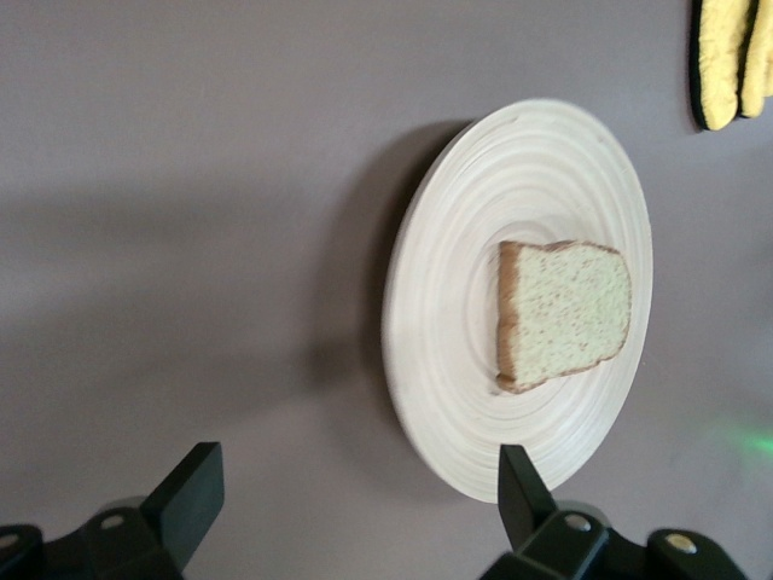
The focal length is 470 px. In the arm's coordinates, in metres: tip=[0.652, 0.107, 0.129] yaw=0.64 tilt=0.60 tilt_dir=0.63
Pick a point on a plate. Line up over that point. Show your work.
Plate: at (538, 174)
Where the gripper would land: (248, 388)
Gap right in the picture ≈ 0.219 m
Gap up in the picture ≈ 0.132 m
Picture right, in the arm's axes = (cos(yaw), sin(yaw)) = (cos(0.64), sin(0.64)) = (0.802, 0.597)
Picture up, in the arm's axes = (-sin(yaw), cos(yaw)) = (-0.597, 0.802)
Move = gap right × picture right + gap up × picture up = 0.219 × (0.802, 0.597) + 0.132 × (-0.597, 0.802) = (0.097, 0.237) m
Goal = tip + move = (0.652, 0.107) + (0.097, 0.237) = (0.749, 0.344) m
Distance to move = √(0.097² + 0.237²) = 0.256 m
Lined up before moving (within 0.02 m)? 0.256 ≥ 0.02, so no
